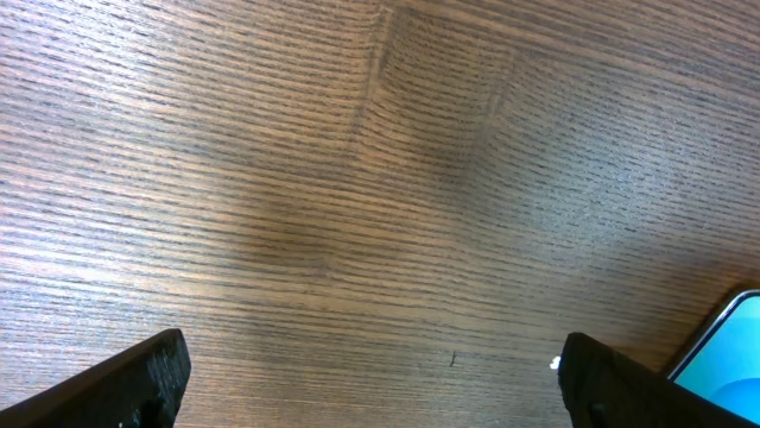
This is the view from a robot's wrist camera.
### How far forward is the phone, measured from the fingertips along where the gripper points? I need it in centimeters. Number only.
4.4

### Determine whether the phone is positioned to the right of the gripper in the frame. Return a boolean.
true

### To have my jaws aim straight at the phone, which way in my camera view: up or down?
down

